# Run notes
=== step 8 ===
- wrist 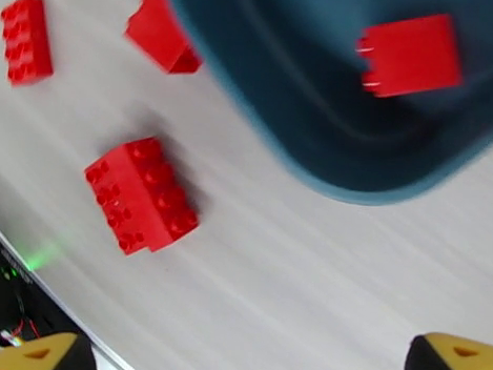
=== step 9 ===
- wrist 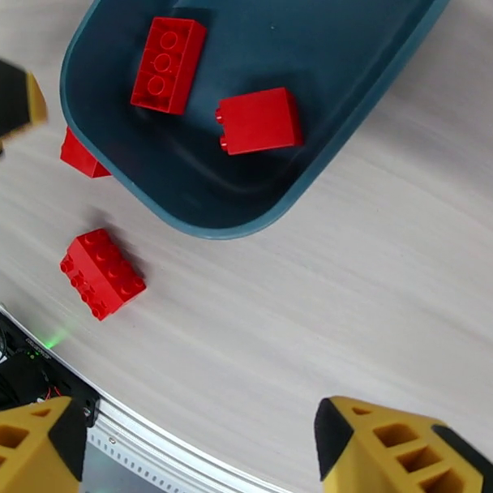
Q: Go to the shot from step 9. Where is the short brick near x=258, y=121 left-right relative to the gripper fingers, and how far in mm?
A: right 25 millimetres
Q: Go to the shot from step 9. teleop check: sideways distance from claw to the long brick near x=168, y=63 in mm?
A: left 27 millimetres
